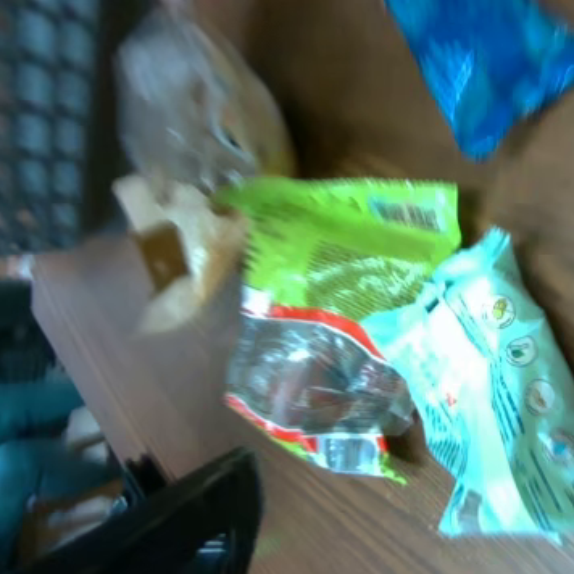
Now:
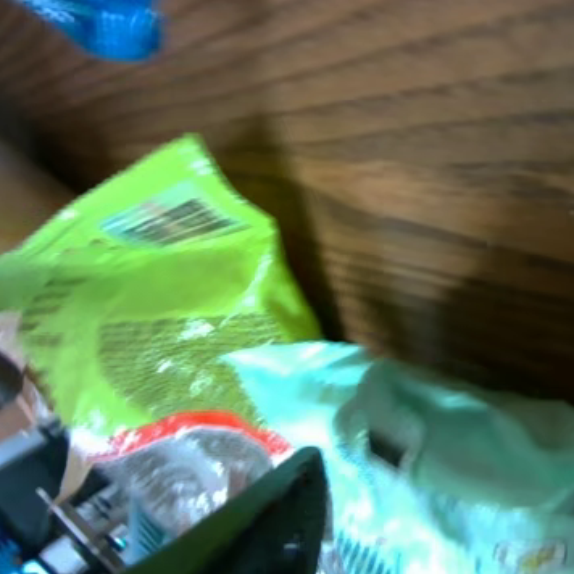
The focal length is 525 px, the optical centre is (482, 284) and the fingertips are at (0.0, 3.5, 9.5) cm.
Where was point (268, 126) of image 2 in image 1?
[479, 197]
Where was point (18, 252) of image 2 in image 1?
[300, 184]
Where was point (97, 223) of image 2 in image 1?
[366, 194]
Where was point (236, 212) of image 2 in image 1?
[449, 227]
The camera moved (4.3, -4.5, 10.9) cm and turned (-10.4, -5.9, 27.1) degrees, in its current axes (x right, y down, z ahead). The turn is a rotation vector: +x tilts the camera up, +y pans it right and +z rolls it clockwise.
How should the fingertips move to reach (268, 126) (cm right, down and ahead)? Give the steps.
Same point in image 1: (479, 197)
Lens distortion: small
Corrected for the turn = (479, 197) rotated by (10.4, 5.9, -27.1) degrees = (468, 97)
Parallax in x = 468 − 268 = 200 px
Pixels from centre = 468 − 482 = -14 px
Depth = (focal length × move right − pixels from centre × move ahead) / parallax = (525 × 4.3 − (-14) × 10.9) / 200 = (2257.5 − (-152.6)) / 200 = 2410.1 / 200 = 12.1 cm
Right of the camera = (x − centre x) × depth / focal length = (268 − 482) × 12.1 / 525 = -4.9 cm
Down from the camera = (y − centre y) × depth / focal length = (126 − 284) × 12.1 / 525 = -3.6 cm
From the fingertips = (right, down, depth) − fingertips = (-4.9, -3.6, 12.1) − (0.0, 3.5, 9.5) = (-4.9, -7.1, 2.6) cm
Between the fingers? no
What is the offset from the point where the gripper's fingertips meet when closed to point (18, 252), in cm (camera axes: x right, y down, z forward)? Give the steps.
Same point in image 1: (300, 184)
Lens distortion: small
Corrected for the turn = (300, 184) rotated by (10.4, 5.9, -27.1) degrees = (304, 173)
Parallax in x = 304 − 18 = 286 px
Pixels from centre = 304 − 482 = -178 px
Depth = (focal length × move right − pixels from centre × move ahead) / parallax = (525 × 4.3 − (-178) × 10.9) / 286 = (2257.5 − (-1940.2)) / 286 = 4197.7 / 286 = 14.7 cm
Right of the camera ≈ -13.2 cm
Down from the camera ≈ -0.9 cm
From the fingertips = (right, down, depth) − fingertips = (-13.2, -0.9, 14.7) − (0.0, 3.5, 9.5) = (-13.2, -4.4, 5.2) cm
Between the fingers? no
